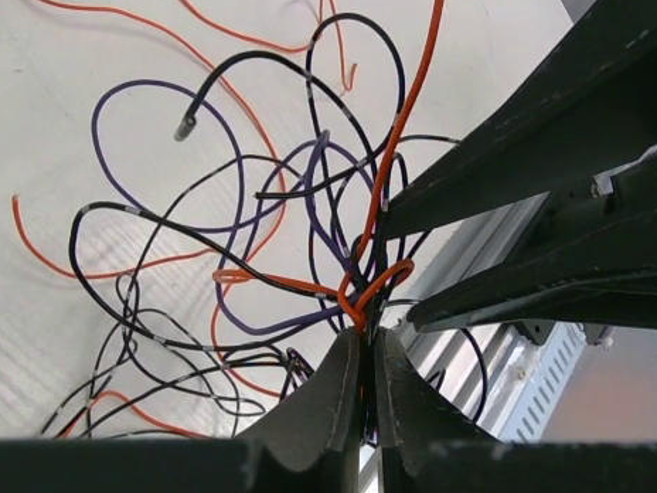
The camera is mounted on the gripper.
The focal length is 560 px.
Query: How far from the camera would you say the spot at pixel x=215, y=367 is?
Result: 290 millimetres
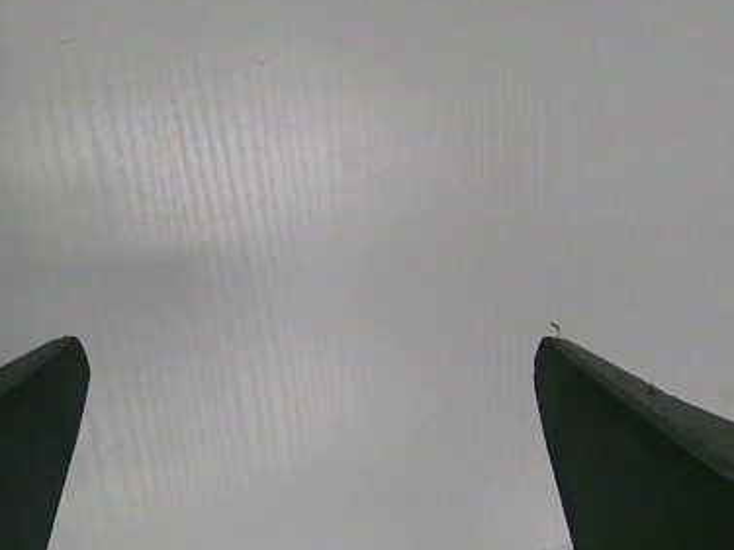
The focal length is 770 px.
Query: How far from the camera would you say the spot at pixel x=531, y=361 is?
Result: 319 millimetres
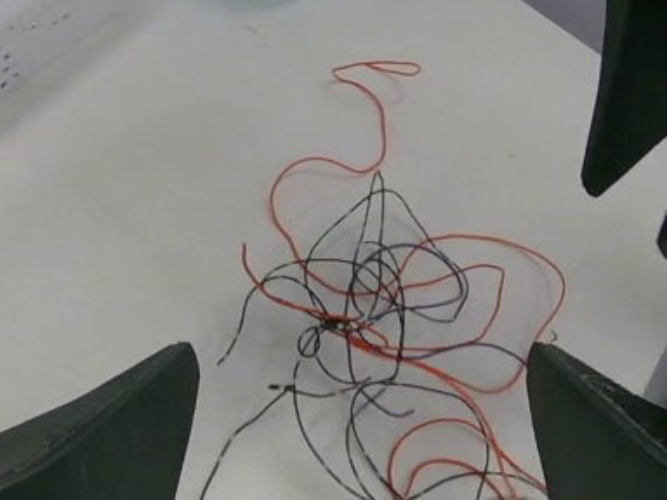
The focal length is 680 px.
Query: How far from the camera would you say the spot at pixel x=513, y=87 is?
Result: 624 millimetres
